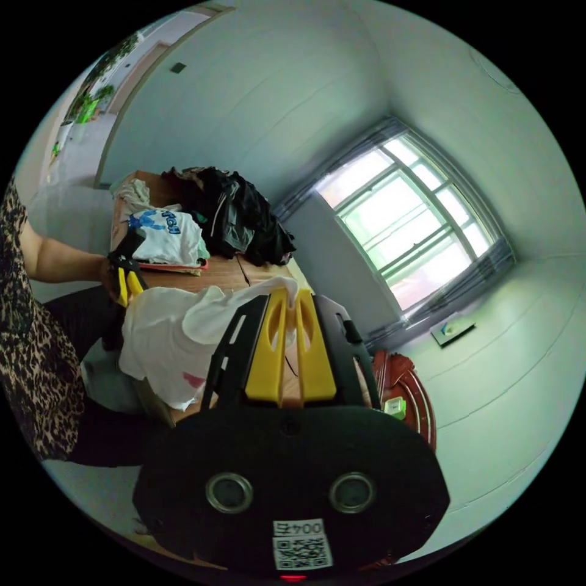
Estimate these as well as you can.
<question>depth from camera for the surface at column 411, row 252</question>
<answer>83.5 inches.</answer>
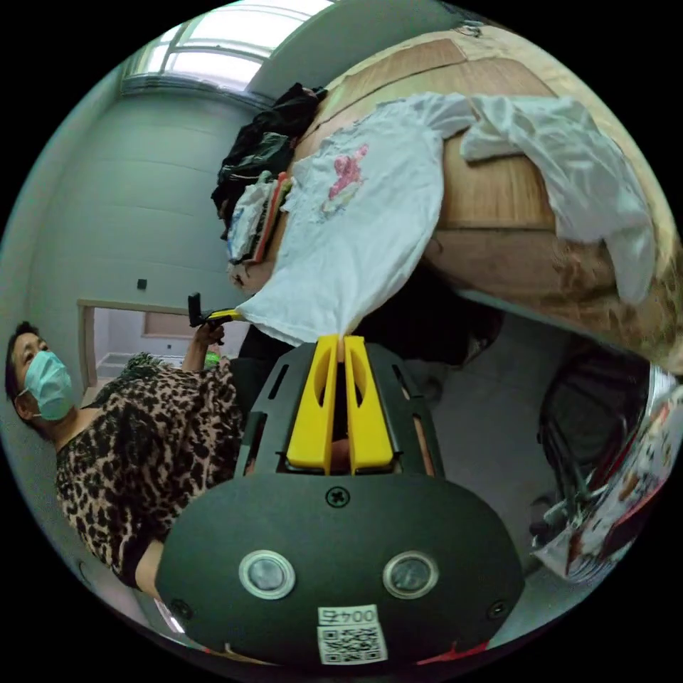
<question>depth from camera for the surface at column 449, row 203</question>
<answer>9.5 inches.</answer>
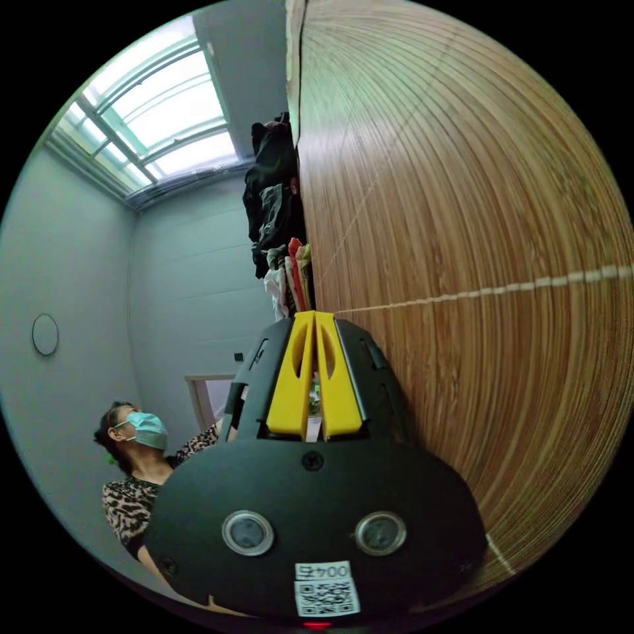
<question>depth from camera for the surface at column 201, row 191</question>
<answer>80.8 inches.</answer>
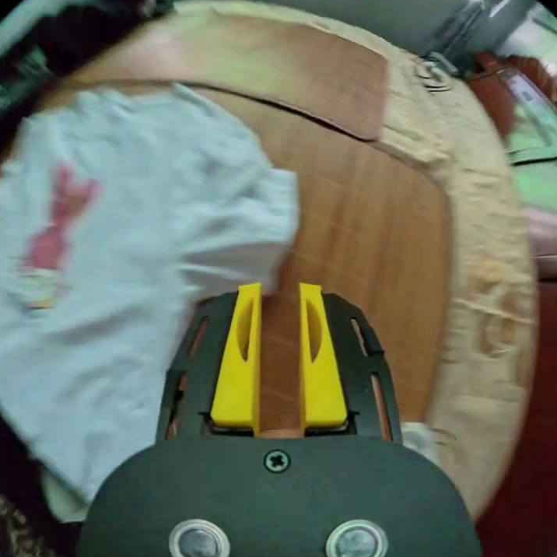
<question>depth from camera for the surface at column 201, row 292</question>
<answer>10.7 inches.</answer>
